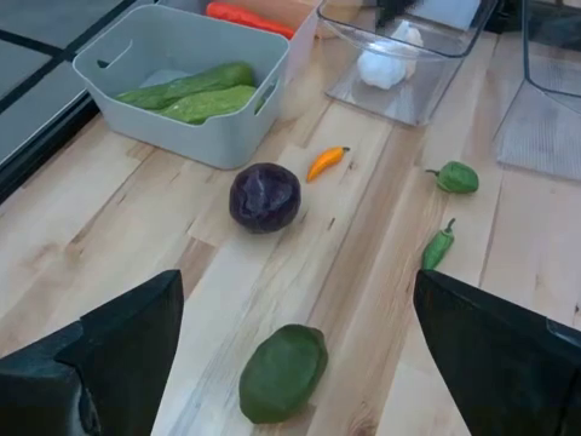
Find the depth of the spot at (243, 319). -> 0.323m.
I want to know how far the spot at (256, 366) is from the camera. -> 0.263m.
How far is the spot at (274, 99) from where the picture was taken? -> 0.422m.
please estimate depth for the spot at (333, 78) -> 0.503m.
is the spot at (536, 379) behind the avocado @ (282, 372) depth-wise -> No.
